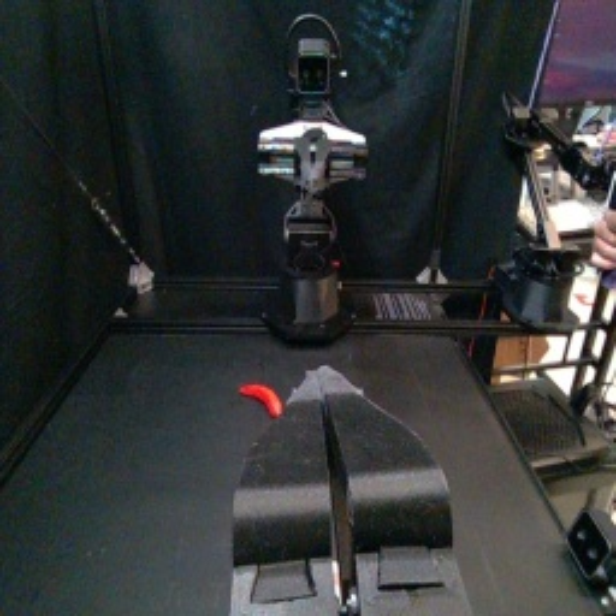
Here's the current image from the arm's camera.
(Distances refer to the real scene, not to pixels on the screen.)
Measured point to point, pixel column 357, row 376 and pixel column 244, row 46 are 690 millimetres apart.
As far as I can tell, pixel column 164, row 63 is 973 millimetres from the camera.
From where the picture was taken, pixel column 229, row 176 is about 1065 millimetres away.
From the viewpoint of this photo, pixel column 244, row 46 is 963 millimetres away.
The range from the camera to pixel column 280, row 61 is 975 millimetres.
